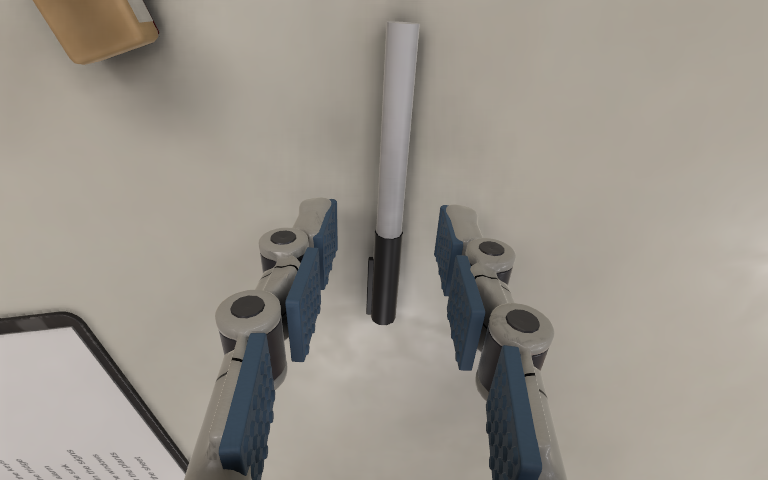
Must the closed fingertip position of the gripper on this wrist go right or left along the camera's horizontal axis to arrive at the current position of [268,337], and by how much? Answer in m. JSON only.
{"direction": "left", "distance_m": 0.028}

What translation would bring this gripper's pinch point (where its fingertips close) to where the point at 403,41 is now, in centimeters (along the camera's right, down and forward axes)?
(0.6, -7.3, -0.3)

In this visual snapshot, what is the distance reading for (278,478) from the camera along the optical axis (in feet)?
1.02

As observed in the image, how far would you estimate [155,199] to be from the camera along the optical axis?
18.6 cm

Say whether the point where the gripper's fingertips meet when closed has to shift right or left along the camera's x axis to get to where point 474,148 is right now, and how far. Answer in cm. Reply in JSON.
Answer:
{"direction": "right", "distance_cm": 3.7}

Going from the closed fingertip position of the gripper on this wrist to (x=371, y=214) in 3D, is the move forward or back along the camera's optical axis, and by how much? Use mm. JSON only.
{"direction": "forward", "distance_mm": 47}

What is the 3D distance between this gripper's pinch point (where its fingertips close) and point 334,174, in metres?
0.06

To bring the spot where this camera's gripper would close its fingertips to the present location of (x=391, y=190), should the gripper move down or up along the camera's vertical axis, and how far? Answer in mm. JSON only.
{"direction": "up", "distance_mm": 25}

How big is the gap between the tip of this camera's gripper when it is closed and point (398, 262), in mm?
49

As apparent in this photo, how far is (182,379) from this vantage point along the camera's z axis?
0.829 ft

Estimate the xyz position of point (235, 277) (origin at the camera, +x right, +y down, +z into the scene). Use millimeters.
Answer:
(-78, 20, 209)

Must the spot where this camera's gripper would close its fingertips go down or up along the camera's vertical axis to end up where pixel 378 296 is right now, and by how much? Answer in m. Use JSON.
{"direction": "down", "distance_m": 0.023}

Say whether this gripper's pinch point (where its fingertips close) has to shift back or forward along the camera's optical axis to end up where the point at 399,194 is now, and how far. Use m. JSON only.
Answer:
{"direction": "forward", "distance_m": 0.029}

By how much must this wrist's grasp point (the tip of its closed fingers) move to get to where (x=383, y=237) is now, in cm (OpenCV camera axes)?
(-0.1, -0.6, 3.9)

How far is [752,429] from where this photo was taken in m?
0.26

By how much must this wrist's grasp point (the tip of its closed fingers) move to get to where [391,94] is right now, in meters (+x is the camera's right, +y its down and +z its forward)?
(0.002, -0.058, 0.007)

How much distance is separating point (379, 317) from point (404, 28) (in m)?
0.13

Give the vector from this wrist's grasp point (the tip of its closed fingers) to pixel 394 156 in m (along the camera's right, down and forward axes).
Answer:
(0.003, -0.038, 0.019)
